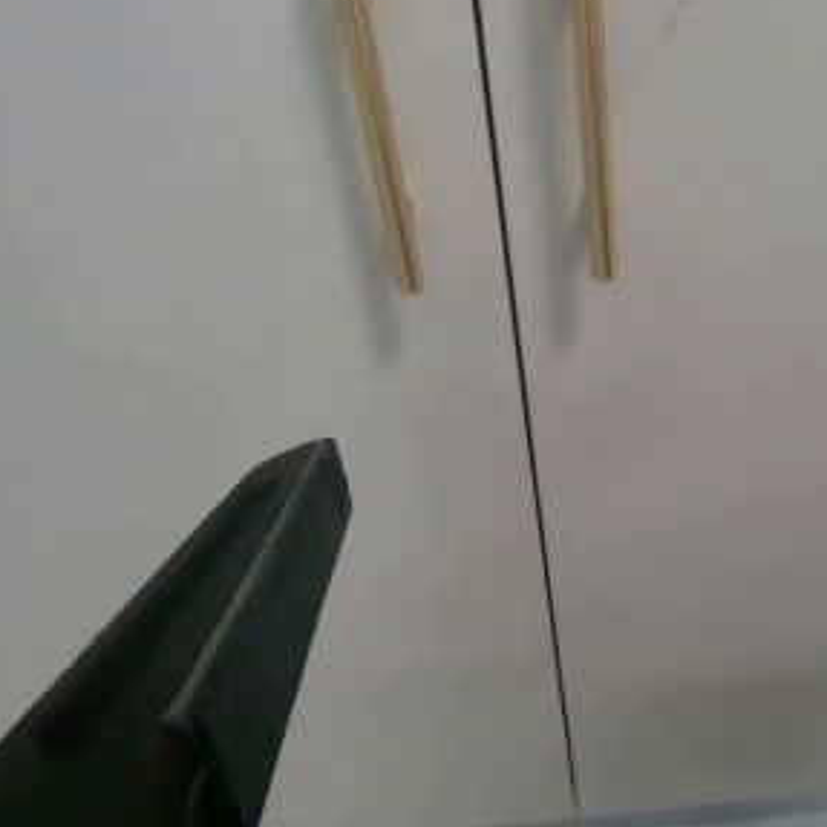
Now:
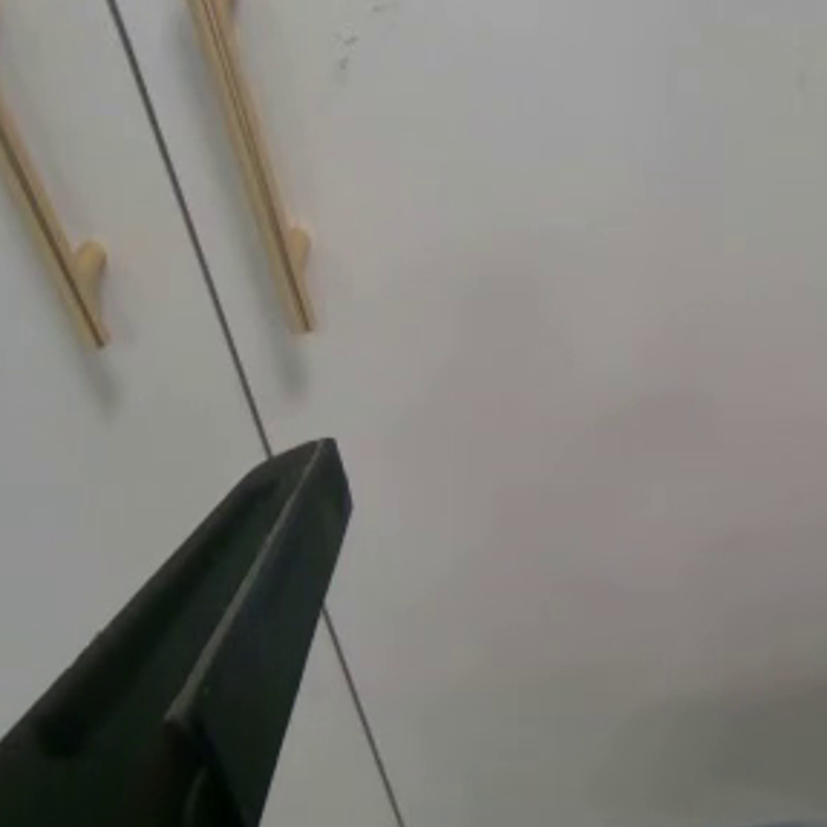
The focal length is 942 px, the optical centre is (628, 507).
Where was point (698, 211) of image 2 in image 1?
out of view
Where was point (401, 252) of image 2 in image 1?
[700, 206]
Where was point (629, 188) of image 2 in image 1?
out of view
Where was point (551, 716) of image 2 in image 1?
[735, 680]
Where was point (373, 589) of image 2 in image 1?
[598, 548]
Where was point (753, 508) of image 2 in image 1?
out of view
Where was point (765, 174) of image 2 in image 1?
out of view
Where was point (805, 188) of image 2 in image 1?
out of view
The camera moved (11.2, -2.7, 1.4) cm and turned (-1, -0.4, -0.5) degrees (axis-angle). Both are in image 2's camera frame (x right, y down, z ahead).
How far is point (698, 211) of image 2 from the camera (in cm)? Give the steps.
Match in image 1: out of view, so can't triangulate
Depth by eye ~ 34.1 cm
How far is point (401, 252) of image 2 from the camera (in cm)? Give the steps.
Match in image 1: (700, 206)
Lens distortion: small
Without the rotation = (700, 206) rotated by (1, 0.4, 0.5) degrees = (710, 188)
Shift in x = 710 - 401 = 309 px
Pixels from centre = 710 - 628 = 82 px
Depth = (focal length * move right - pixels from centre * move ahead) / shift = (942 * 11.2 - 82 * 1.4) / 309 = (10550.4 - 114.8) / 309 = 10435.6 / 309 = 33.8 cm
